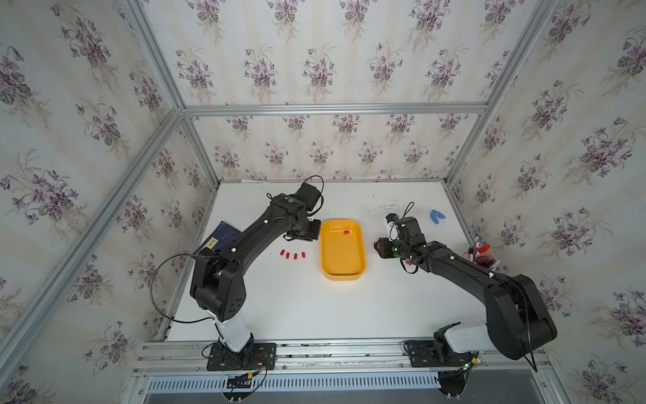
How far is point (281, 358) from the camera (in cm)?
75.7
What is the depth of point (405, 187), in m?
1.24
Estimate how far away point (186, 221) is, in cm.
102.3
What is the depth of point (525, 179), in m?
0.85
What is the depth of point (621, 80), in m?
0.59
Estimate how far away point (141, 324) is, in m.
0.77
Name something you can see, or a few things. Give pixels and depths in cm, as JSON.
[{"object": "blue plastic clip", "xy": [434, 213], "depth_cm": 108.4}, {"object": "pink pen holder cup", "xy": [484, 256], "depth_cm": 86.1}, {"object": "aluminium rail frame front", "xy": [376, 371], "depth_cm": 72.7}]
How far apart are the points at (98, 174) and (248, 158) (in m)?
0.59
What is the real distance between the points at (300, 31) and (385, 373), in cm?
109.3
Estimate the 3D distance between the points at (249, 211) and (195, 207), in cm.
23.7
